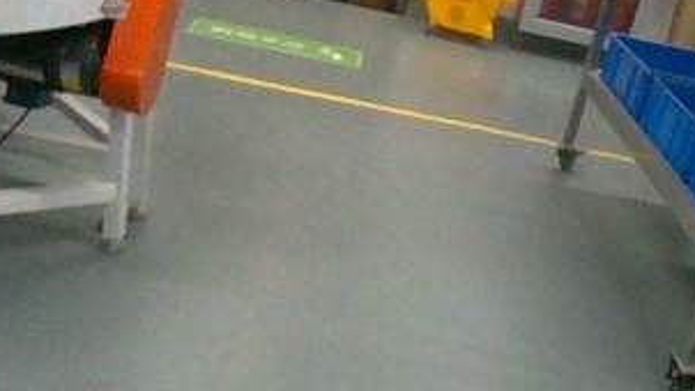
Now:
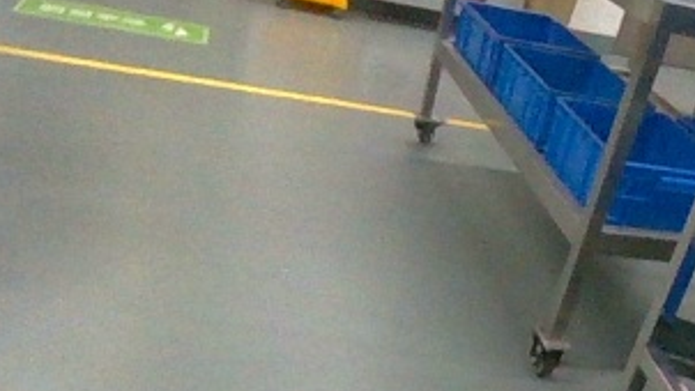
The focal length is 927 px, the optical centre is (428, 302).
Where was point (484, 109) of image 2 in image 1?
[630, 139]
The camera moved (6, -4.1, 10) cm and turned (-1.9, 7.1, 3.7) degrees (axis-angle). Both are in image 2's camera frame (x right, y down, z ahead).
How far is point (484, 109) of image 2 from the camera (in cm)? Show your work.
Same point in image 1: (630, 139)
Lens distortion: small
Without the rotation = (630, 139) rotated by (1.9, -7.1, -3.7) degrees = (502, 101)
Parallax in x = 502 − 484 = 18 px
Pixels from centre = 502 − 428 = 74 px
Depth = (focal length × move right − pixels from centre × move ahead) ÷ parallax = (927 × 6 − 74 × 10) ÷ 18 = (5562 − 740) ÷ 18 = 4822 ÷ 18 = 267.9 cm
